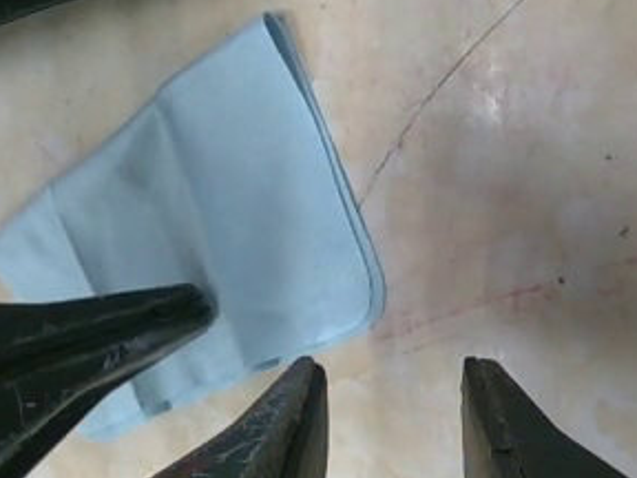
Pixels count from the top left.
(1) i need the depth for point (312,242)
Report lengths in cm.
Solution: 18.5
(2) If I'm looking through this camera, how far away is point (602,266) in cm?
Solution: 14.1
(3) Which object lies further away from the lens, point (607,377) or point (401,474)?
Solution: point (401,474)
(4) Looking at this photo, what's the depth of point (467,85) in cm?
Solution: 15.3
(5) distance from camera to point (565,310) in cm?
Solution: 14.7
(6) If I drew a straight line from point (602,266) to point (401,474), how long would it be in cm?
Solution: 6.6
(7) Let me know the depth of point (611,399). Report lengths in cm.
Solution: 14.4
